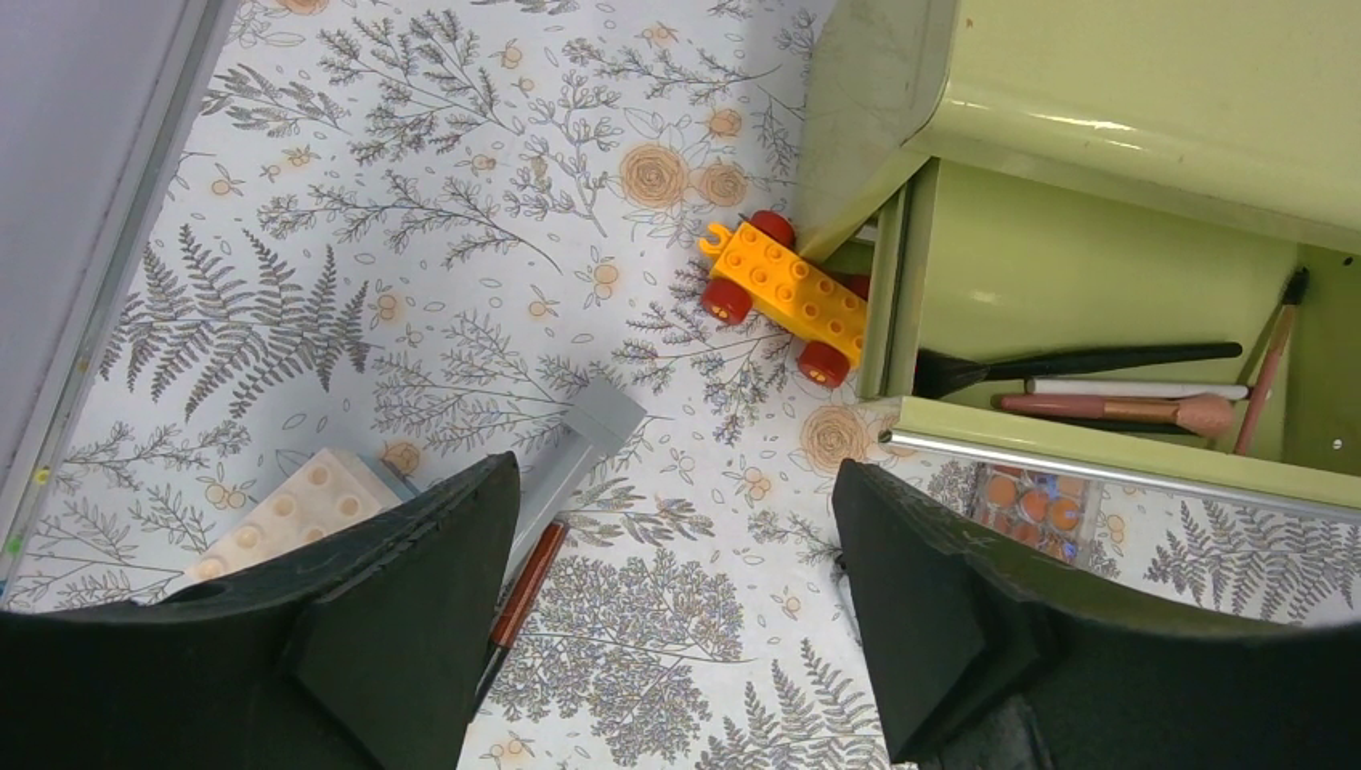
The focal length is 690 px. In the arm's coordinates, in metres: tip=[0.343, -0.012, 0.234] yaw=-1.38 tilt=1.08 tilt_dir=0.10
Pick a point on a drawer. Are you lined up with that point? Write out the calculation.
Drawer: pixel (1027, 268)
Where the gripper would land if lowered straight down: (614, 510)
Offset right in the image ~ 0.191 m
Offset up in the image ~ 0.112 m
Image right, in the arm's axes = (cos(yaw), sin(yaw)) = (cos(-1.38), sin(-1.38)) = (0.190, -0.982)
Image up, in the arm's axes = (-sin(yaw), cos(yaw)) = (0.982, 0.190)
Move = offset right * image right + offset up * image up = 0.191 * (0.190, -0.982) + 0.112 * (0.982, 0.190) = (0.146, -0.166) m
New position = tip + move = (0.343, -0.012) + (0.146, -0.166) = (0.489, -0.178) m
Distance to move = sqrt(0.146**2 + (-0.166)**2) = 0.221 m
Lined up (within 0.02 m)? 0.221 >= 0.02, so no
